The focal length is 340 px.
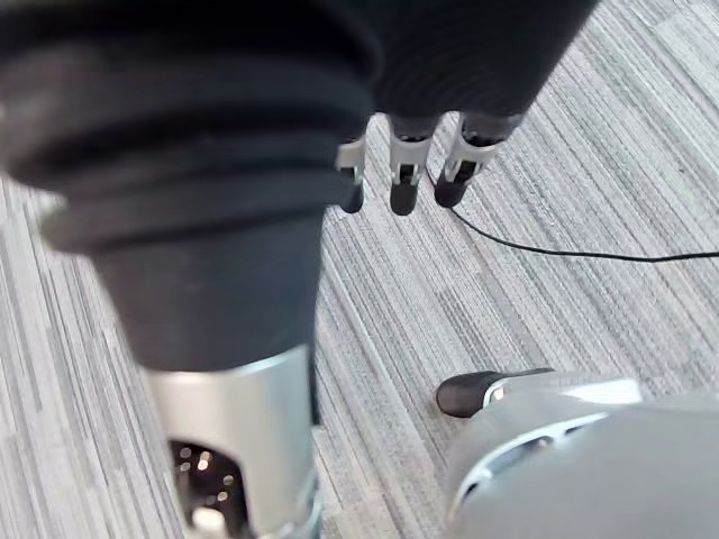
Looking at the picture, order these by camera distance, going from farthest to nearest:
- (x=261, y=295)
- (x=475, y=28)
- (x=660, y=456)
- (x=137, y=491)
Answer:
(x=137, y=491)
(x=660, y=456)
(x=261, y=295)
(x=475, y=28)

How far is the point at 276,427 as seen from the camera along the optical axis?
0.09 m

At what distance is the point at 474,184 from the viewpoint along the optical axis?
1.899 ft

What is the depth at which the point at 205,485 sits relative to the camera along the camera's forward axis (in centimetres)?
8.3

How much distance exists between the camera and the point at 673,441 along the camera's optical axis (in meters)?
0.17

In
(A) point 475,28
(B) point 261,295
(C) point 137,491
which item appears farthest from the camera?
(C) point 137,491

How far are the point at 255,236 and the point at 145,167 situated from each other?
2.6 centimetres

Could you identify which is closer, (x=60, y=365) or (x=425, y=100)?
(x=425, y=100)

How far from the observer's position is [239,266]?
0.08 m

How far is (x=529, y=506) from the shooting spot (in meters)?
0.18

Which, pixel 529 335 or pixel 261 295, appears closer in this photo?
pixel 261 295

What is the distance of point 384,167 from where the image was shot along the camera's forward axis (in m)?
0.63

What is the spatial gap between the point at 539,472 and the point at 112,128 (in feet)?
0.82

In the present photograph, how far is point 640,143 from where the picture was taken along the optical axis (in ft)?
1.68

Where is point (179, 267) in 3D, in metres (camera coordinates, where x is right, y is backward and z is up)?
(-0.039, -0.076, 0.003)

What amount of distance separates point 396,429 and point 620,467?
42.9cm

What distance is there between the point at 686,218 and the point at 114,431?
1154 mm

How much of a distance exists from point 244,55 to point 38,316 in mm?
1178

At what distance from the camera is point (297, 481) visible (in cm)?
9.0

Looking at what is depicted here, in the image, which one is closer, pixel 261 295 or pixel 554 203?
pixel 261 295

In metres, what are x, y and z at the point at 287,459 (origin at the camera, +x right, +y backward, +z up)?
(-0.016, -0.088, -0.046)

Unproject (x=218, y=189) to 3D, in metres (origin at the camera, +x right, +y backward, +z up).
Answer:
(-0.028, -0.071, 0.020)

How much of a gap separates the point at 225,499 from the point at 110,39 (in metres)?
0.10
